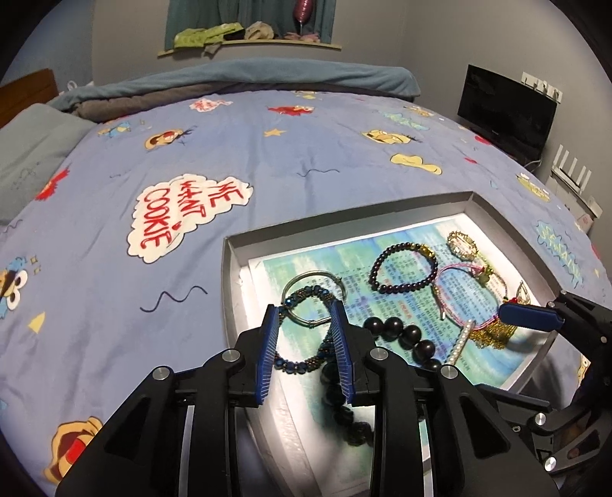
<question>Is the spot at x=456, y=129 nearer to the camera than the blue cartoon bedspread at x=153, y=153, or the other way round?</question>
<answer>The blue cartoon bedspread at x=153, y=153 is in front.</answer>
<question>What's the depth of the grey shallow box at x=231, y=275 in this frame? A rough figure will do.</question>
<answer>17 cm.</answer>
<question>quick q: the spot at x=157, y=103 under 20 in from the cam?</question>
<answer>No</answer>
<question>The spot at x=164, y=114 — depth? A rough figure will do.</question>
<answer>Depth: 55 cm.</answer>
